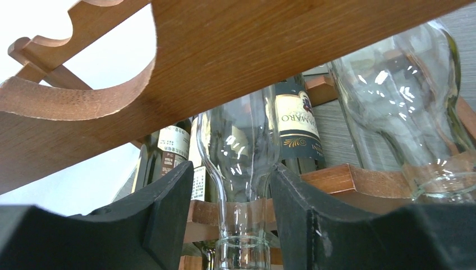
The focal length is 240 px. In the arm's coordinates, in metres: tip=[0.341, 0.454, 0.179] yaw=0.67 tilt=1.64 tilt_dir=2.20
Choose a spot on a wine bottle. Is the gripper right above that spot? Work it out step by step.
Wine bottle: at (239, 129)
Spot straight below the gripper: (230, 167)
Gap right in the picture ≈ 0.018 m
Gap up in the picture ≈ 0.005 m
Picture right, in the arm's axes = (cos(yaw), sin(yaw)) = (cos(0.67), sin(0.67)) = (0.784, 0.621)
Picture up, in the arm's axes = (-sin(yaw), cos(yaw)) = (-0.621, 0.784)
Move = gap right × picture right + gap up × picture up = 0.018 × (0.784, 0.621) + 0.005 × (-0.621, 0.784) = (0.011, 0.015) m
New position = tip + move = (0.341, 0.454) + (0.011, 0.015) = (0.352, 0.469) m
Distance to move = √(0.011² + 0.015²) = 0.019 m
Lined up (within 0.02 m)? 0.019 < 0.02, so yes
